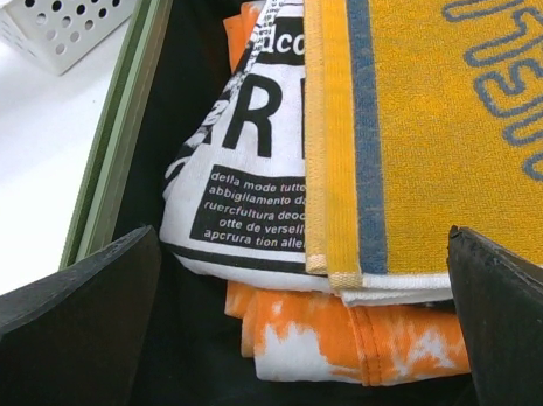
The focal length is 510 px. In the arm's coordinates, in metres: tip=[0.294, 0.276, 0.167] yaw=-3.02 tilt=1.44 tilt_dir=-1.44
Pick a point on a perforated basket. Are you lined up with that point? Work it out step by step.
Perforated basket: at (60, 14)
Where the gripper would land if lowered straight down: (308, 324)
Gap right in the image ≈ -0.182 m
Gap up in the image ≈ 0.231 m
Image right, in the arm's axes = (cos(yaw), sin(yaw)) = (cos(-3.02), sin(-3.02)) = (-0.993, -0.121)
Image up, in the arm's axes = (-sin(yaw), cos(yaw)) = (0.121, -0.993)
Move = gap right * image right + gap up * image up = -0.182 * (-0.993, -0.121) + 0.231 * (0.121, -0.993) = (0.209, -0.207) m
Goal = tip + move = (0.294, 0.276) + (0.209, -0.207) = (0.503, 0.069) m
Distance to move = sqrt(0.209^2 + (-0.207)^2) = 0.294 m
Lined up (within 0.02 m)? 0.294 >= 0.02, so no
